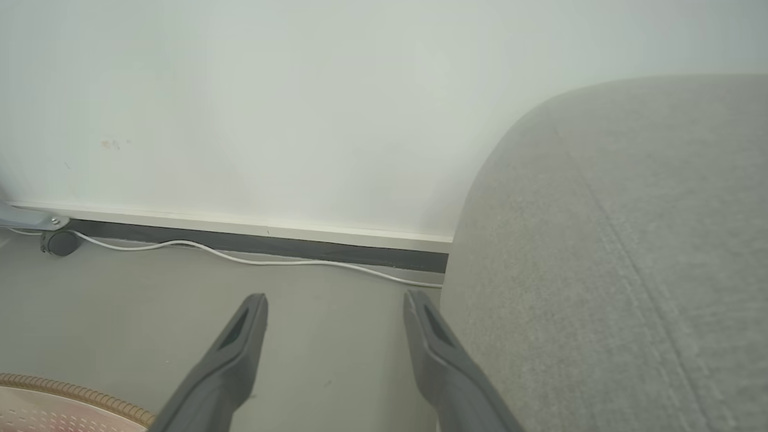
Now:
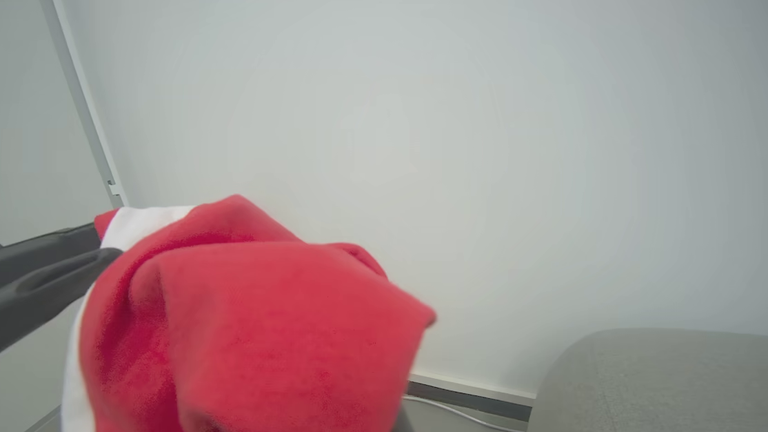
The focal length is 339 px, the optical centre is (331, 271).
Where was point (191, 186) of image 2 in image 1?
out of view
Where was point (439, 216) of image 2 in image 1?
out of view
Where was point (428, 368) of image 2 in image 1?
[332, 222]
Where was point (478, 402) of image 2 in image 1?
[393, 257]
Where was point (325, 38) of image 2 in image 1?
out of view
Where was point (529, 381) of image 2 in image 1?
[454, 222]
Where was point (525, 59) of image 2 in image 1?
out of view
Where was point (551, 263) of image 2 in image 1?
[489, 20]
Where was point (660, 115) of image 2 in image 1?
out of view
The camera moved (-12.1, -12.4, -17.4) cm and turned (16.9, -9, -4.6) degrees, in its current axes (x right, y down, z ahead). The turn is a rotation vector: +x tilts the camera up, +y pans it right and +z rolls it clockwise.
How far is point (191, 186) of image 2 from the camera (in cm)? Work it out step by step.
Match in image 1: out of view, so can't triangulate
Estimated depth: about 76.6 cm
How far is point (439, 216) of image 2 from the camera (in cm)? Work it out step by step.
Match in image 1: out of view, so can't triangulate
Estimated depth: about 57.5 cm
